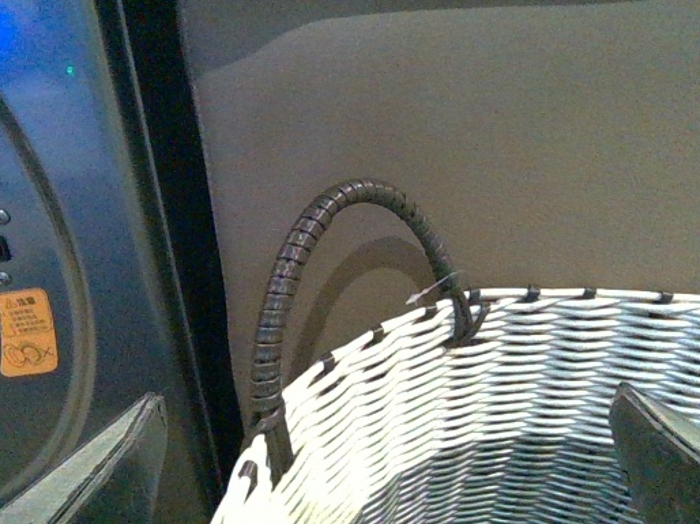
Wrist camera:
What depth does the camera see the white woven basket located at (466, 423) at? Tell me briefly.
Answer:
0.345 m.
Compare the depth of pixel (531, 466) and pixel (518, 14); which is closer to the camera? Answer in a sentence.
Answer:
Pixel (518, 14) is the nearer one.
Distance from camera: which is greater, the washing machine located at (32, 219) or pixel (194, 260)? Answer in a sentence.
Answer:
Pixel (194, 260) is further.
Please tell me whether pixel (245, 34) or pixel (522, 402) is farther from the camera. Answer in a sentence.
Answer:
It's pixel (522, 402).
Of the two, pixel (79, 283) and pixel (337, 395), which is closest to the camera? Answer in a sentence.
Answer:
That's pixel (337, 395).
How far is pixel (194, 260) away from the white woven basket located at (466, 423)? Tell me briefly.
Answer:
About 0.199 m apart.
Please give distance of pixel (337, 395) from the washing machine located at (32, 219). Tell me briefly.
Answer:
About 0.184 m, straight-line.
